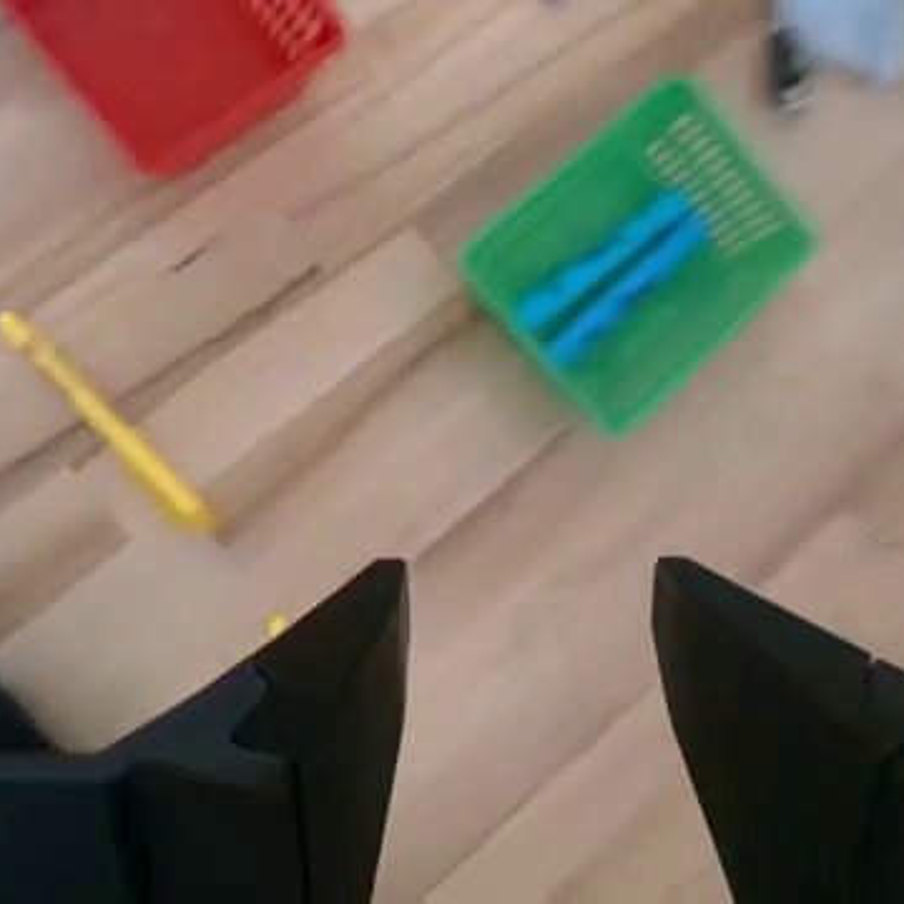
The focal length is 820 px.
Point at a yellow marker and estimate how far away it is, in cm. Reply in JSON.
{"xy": [182, 500], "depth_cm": 38.6}
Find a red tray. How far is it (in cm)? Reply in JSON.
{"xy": [182, 66], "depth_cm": 39.7}
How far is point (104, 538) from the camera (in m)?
0.385
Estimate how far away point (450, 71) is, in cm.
42.9
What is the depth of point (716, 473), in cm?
45.8
